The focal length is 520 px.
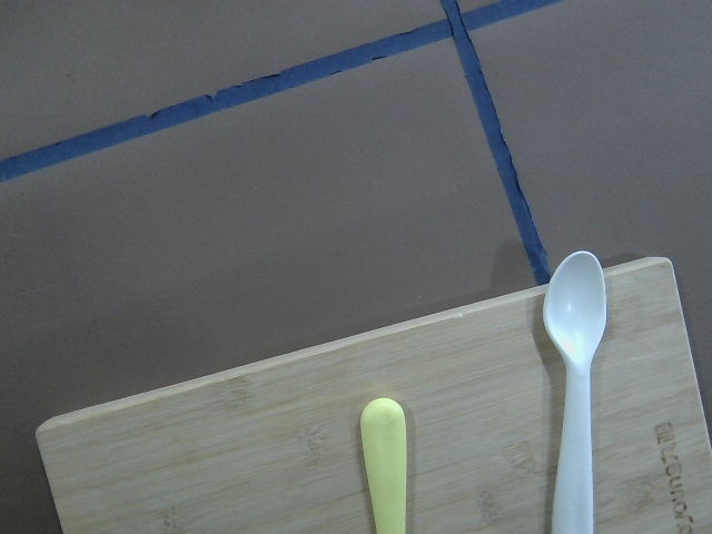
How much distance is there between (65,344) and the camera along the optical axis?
25.5cm

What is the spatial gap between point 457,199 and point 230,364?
14.7 cm

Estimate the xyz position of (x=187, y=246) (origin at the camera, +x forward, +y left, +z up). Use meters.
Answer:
(0.261, 0.085, 0.012)

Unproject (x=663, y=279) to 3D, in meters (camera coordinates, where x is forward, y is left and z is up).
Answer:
(0.273, -0.162, -0.005)

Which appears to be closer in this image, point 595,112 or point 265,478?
point 265,478

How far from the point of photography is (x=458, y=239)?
277 mm

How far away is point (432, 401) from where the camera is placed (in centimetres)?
26.0

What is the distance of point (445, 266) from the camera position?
27.6 cm

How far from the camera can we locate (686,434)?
0.905ft

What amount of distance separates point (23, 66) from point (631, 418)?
356 millimetres

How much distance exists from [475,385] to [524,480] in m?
0.056

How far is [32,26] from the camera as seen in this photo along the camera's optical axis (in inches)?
9.90

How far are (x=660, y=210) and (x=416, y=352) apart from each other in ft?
0.532

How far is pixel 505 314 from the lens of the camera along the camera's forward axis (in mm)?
264

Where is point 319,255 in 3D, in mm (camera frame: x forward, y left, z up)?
(269, 19, 8)

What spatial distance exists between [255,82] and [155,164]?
0.065 m

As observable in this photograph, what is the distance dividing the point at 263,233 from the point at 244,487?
0.411 feet

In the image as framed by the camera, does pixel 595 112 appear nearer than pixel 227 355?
No

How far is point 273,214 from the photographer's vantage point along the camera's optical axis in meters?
0.266

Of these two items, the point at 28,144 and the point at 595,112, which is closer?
the point at 28,144

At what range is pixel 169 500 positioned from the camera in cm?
24.6
